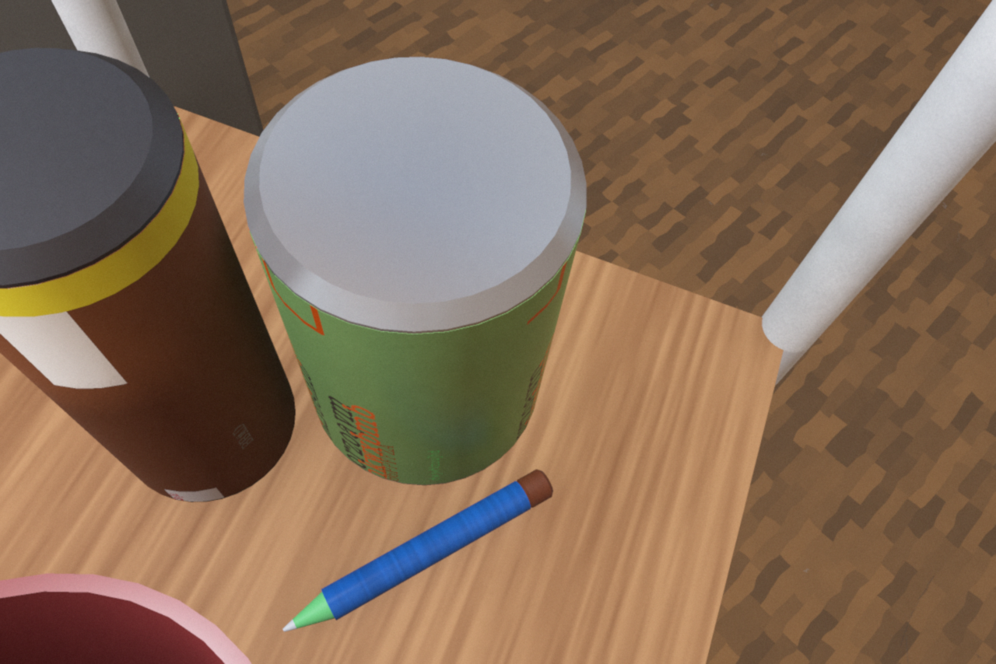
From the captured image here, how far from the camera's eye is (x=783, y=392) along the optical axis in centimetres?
61.8

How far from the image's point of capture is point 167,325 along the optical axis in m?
0.159

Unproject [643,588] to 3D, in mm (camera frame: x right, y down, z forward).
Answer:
(44, 77, 241)

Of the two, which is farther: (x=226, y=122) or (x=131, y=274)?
(x=226, y=122)

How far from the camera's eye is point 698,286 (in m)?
0.658

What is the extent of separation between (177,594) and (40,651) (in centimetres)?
7.6

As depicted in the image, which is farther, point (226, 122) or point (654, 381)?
point (226, 122)

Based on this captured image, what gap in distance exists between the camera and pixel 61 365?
0.512 feet

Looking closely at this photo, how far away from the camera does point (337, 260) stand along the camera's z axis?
159 millimetres

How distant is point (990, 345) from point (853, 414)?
14.1cm

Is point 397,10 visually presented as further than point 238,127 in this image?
Yes

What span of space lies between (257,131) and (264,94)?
185 mm

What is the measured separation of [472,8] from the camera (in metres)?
0.794

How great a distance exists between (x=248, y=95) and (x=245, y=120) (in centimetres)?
1.9

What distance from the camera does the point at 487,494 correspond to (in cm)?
25.1

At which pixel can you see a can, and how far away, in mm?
(418, 257), 161 mm

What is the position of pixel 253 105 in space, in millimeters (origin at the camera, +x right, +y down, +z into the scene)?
(-167, -155, 547)

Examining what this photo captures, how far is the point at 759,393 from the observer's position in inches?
10.77
